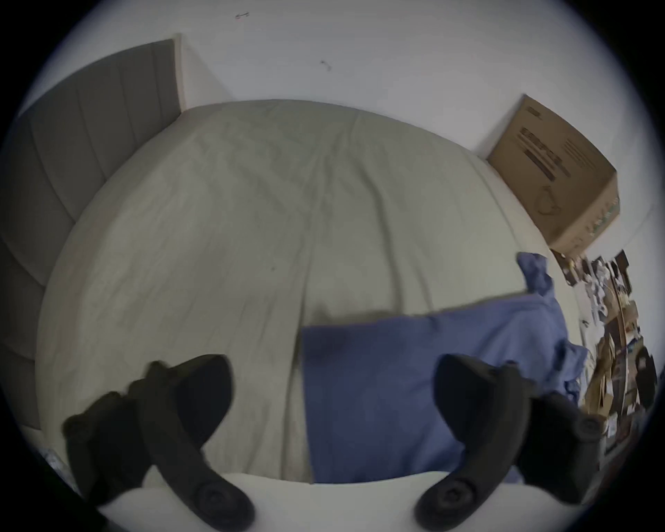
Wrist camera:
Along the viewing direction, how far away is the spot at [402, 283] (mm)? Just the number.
225
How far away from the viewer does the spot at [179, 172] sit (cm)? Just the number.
26.4
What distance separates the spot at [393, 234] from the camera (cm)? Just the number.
26.4
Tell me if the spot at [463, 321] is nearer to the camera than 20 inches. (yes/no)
Yes
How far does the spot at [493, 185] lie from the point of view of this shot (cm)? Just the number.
52.8
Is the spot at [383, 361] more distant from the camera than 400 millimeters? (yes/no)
No
